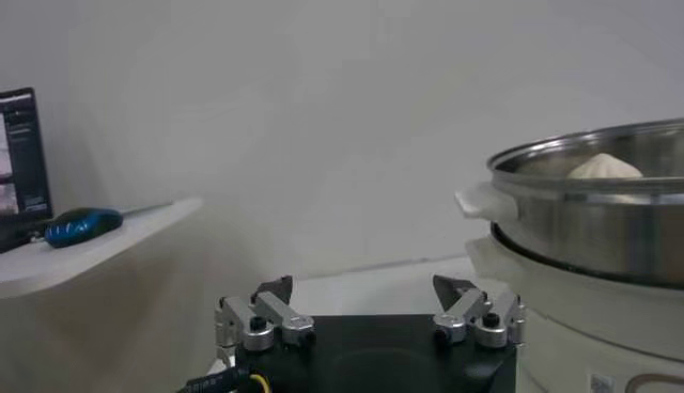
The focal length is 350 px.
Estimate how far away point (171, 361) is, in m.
0.807
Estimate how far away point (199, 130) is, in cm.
67.4
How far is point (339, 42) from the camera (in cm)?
61.2
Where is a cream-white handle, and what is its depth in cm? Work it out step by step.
Location: (483, 202)
Edge pixels: (456, 202), (515, 202)
Span in pixels = 515 - 456 = 59 px
True span ≈ 5.4 cm
Distance from the camera = focal length · true span / span in pixels = 350 · 5.4 / 59 = 32.0 cm
